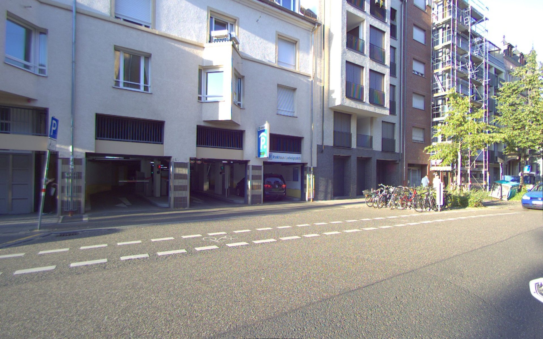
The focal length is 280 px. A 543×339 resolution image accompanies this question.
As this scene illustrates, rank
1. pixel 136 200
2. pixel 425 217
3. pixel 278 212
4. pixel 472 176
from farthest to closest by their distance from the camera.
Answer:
1. pixel 472 176
2. pixel 136 200
3. pixel 278 212
4. pixel 425 217

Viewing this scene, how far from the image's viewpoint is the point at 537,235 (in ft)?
22.9

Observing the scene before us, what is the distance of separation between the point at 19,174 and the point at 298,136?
42.8 feet

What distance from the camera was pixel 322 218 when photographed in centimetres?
1010

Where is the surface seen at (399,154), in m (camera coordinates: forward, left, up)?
(22.49, -10.18, 1.30)

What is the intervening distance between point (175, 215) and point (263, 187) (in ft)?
20.9

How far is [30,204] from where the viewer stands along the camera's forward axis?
36.0 feet

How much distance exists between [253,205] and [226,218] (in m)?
3.60

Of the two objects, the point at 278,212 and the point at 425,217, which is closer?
the point at 425,217

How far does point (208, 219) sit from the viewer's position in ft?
32.2

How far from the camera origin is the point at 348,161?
19.2 m

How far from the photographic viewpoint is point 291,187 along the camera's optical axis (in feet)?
60.4

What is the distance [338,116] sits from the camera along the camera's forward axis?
18.7 meters

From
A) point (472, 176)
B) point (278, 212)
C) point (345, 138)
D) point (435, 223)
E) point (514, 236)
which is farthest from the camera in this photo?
point (472, 176)

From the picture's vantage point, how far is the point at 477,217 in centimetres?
1001

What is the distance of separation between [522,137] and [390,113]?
9.79m

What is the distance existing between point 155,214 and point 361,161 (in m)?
15.2

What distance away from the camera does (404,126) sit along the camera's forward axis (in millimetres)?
22866

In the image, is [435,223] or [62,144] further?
[62,144]

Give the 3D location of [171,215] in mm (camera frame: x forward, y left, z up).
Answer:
(10496, 3849, -1591)

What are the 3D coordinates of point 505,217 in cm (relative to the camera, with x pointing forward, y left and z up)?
(1007, -839, -159)

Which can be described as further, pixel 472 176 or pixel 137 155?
pixel 472 176

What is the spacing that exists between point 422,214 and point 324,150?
7782mm
